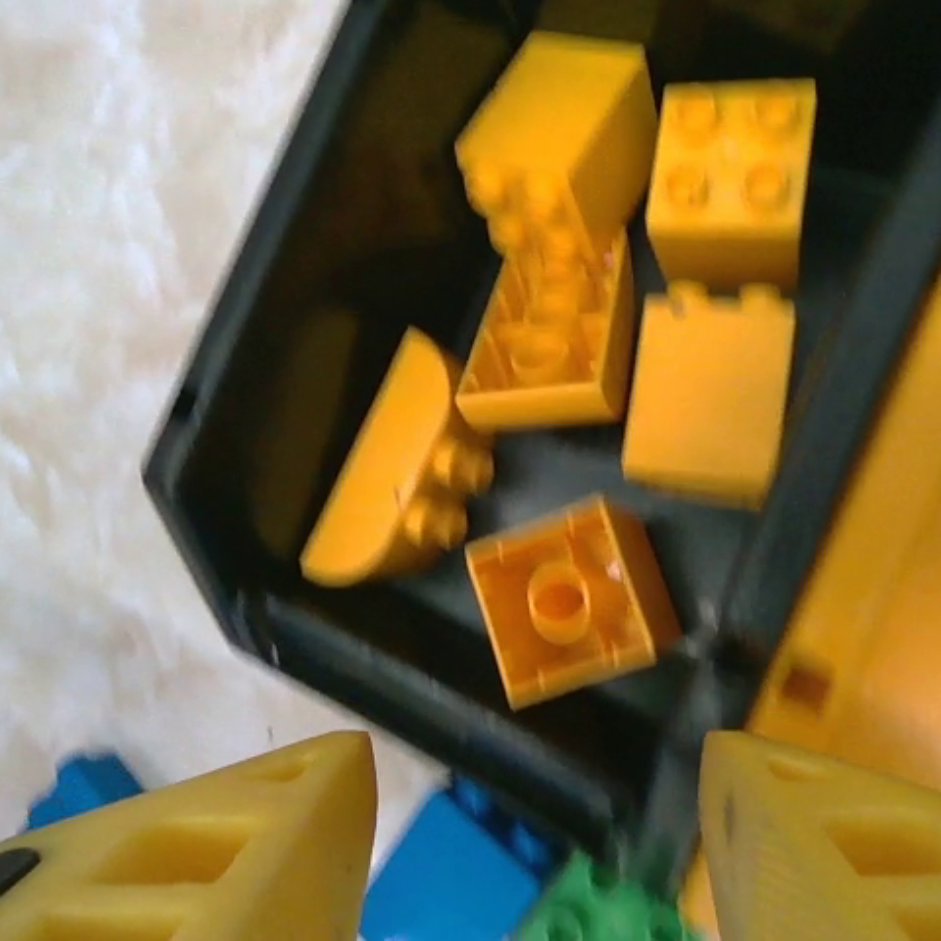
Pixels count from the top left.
<question>Would moving right or moving left take the gripper away from the green brick at (x=587, y=902)?
a. right b. left</question>
<answer>b</answer>
<question>To get the green brick at (x=587, y=902) to the yellow brick at (x=736, y=142), which way does it have to go in the frame: down or up?
a. up b. down</question>
<answer>a</answer>
<question>Would the fingers be to the left of the yellow brick at (x=736, y=142) in this picture?
a. Yes b. No</question>
<answer>a</answer>
